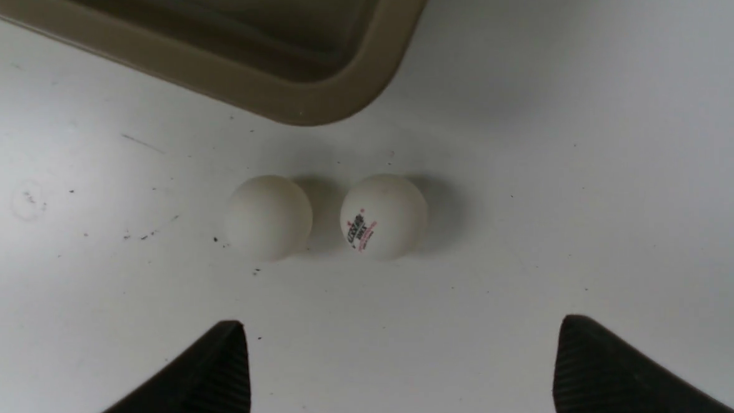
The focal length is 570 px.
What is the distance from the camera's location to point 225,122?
28.7 cm

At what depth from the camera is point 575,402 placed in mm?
107

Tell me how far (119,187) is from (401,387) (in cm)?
17.5

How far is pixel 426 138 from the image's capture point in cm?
28.0

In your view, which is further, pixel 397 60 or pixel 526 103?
pixel 526 103

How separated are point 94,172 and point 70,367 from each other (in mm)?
102

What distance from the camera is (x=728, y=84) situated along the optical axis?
270 mm

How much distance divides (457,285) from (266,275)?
9.6 cm

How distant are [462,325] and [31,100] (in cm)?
24.5

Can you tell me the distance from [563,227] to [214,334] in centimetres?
21.2

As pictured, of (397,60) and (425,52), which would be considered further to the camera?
(425,52)

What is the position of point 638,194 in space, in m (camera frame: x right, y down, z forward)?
(0.132, -0.006, 0.275)

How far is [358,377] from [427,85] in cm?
15.1

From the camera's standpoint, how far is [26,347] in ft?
0.98

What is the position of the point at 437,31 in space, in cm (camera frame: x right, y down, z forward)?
(3.4, -8.6, 27.8)

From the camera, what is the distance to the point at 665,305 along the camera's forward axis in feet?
0.91

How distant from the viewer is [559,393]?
0.11m

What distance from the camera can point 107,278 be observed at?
11.56 inches

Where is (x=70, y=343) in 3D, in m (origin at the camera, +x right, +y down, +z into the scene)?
(-0.152, 0.071, 0.296)

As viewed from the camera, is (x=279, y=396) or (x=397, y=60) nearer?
(x=397, y=60)

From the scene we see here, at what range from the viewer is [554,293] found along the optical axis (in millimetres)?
279
